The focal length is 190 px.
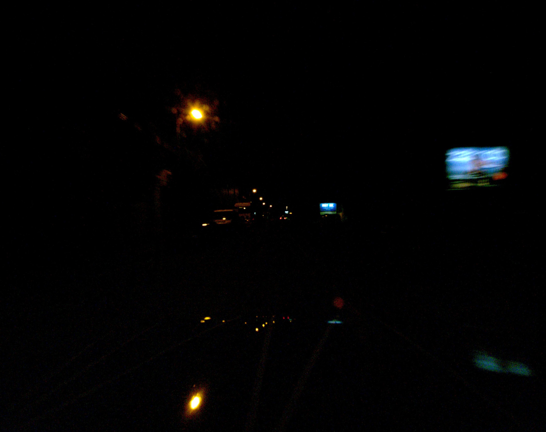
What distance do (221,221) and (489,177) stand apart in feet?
58.4

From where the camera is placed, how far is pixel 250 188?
57690 mm

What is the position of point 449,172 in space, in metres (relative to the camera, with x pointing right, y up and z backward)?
(10.44, 2.70, -11.40)

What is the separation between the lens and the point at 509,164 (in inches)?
447

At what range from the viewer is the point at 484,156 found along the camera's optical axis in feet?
37.4

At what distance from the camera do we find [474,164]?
449 inches

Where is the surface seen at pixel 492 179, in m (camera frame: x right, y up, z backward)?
(13.04, 2.31, -11.47)

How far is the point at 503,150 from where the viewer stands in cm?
1138

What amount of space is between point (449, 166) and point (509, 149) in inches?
141

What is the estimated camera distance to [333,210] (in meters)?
43.4

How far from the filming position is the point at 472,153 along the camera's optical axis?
11.4 metres

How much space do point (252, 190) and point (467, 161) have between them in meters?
49.9

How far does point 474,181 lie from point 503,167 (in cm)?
190

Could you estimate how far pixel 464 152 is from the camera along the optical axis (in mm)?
11430

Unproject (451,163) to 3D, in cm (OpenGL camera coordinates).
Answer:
(1056, 323, -1139)

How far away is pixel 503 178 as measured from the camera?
37.6 ft
